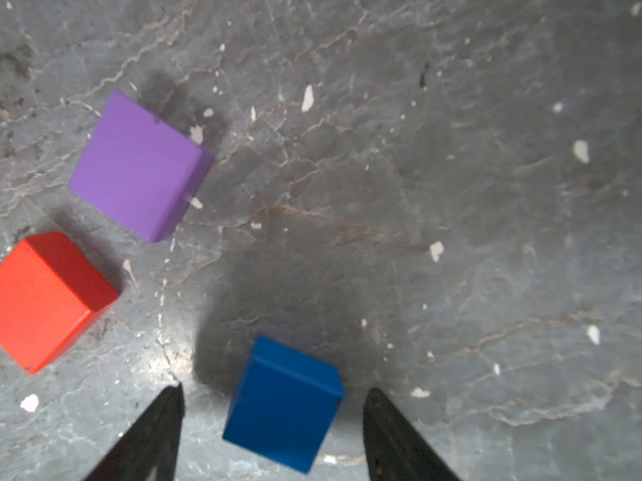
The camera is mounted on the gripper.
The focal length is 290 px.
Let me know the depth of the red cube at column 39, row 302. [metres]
~0.076 metres

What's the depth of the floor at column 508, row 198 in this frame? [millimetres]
~104 millimetres

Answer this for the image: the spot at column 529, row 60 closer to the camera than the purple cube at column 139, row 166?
no

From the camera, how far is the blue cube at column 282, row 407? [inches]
~3.6 inches

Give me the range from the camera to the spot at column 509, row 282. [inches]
~4.3 inches

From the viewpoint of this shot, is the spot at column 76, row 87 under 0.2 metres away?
yes

